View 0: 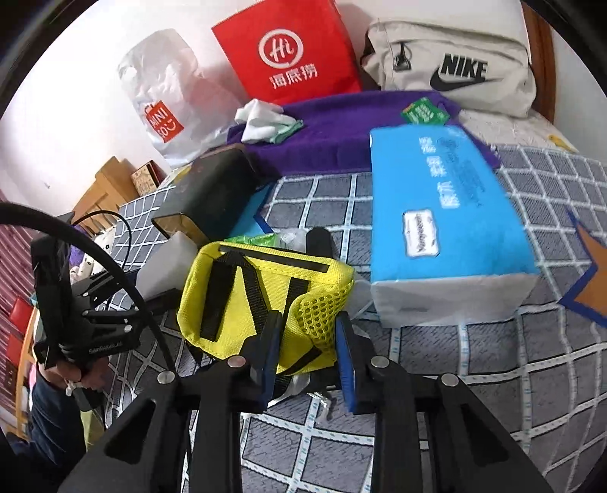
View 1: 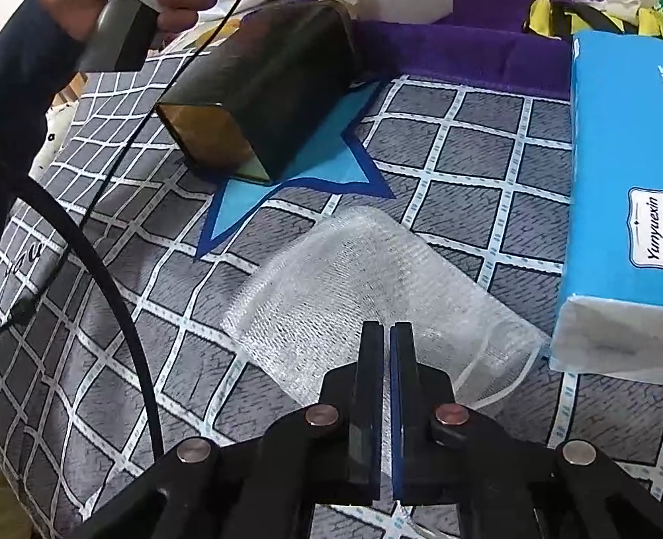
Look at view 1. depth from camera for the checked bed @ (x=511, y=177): 7.1 inches
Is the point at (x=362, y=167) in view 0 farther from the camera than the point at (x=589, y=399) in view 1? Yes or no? yes
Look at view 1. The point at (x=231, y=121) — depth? 7.7 inches
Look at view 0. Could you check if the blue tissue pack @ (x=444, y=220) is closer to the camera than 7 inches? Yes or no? yes
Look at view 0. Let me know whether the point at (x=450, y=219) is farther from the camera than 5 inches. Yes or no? no
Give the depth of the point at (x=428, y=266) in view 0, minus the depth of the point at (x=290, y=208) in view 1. -4.9 inches
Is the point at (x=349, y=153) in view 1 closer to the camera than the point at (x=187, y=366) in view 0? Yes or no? no
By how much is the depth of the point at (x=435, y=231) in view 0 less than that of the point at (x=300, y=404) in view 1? 2.2 inches
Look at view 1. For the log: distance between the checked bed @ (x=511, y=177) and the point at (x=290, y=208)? 4.5 inches
